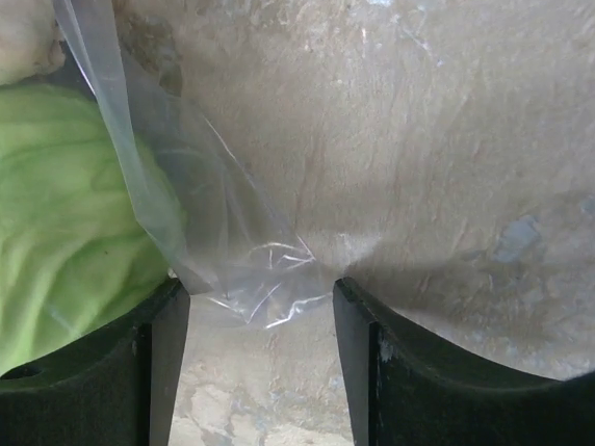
Using depth, how far is the round green cabbage at pixel (14, 233) from the tabletop at pixel (492, 138)? Answer in a sentence.
=> The round green cabbage at pixel (14, 233) and the tabletop at pixel (492, 138) are 4.8 inches apart.
Is the tabletop at pixel (492, 138) farther from the camera than pixel (242, 84)?
=> nope
Where along the depth axis is the round green cabbage at pixel (14, 233), counting from the camera? Answer in a sentence.
=> The round green cabbage at pixel (14, 233) appears at a camera distance of 4.3 inches.
How far away does pixel (82, 344) sit from the point where this was shot? Answer in a sentence.
=> From the viewpoint of this photo, pixel (82, 344) is 3.4 inches away.
Report the depth value at pixel (344, 220). Answer in a sentence.
=> Pixel (344, 220) has a depth from the camera of 5.5 inches.
Determine whether pixel (547, 328) is positioned at a distance of less than 3 inches from the camera.
=> nope
Find the real distance, not the image one, between pixel (344, 220) and pixel (547, 328). Tell me briefly.
=> Straight-line distance, pixel (344, 220) to pixel (547, 328): 2.5 inches.
